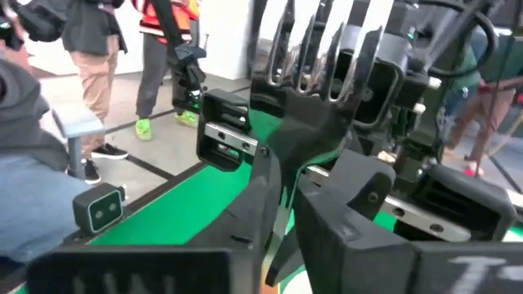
### How far sideways must you move the gripper to be aligned with the fork at (310, 49) (cm)?
0.9 cm to the right.

### How far in front of the tool tip does the fork at (310, 49) sit along the gripper's axis, ignoring sideways offset (cm)?
1.1 cm.

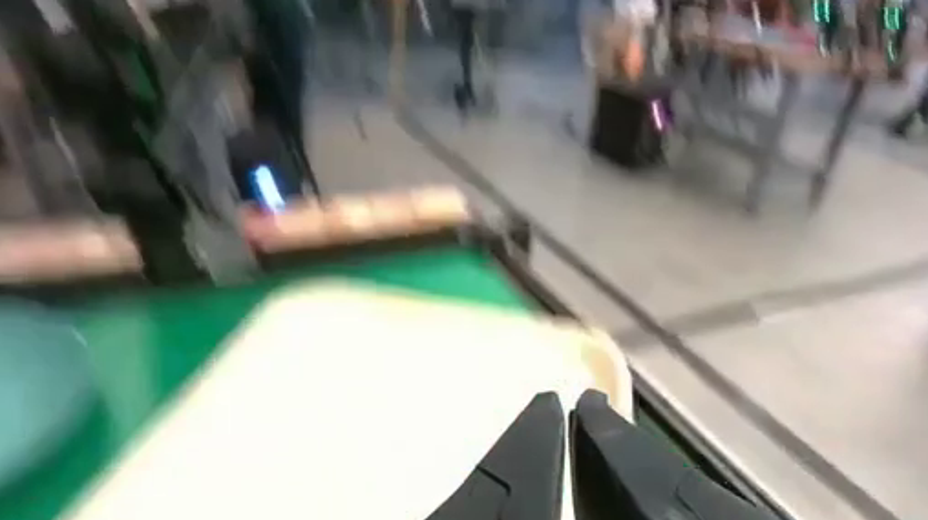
### How far sideways must you move the gripper to be aligned with the tray at (358, 436) (cm)?
13.3 cm to the left.

### How far in front of the tool tip does the tray at (358, 436) sit along the gripper's axis, ignoring sideways offset (cm)?
29.8 cm.

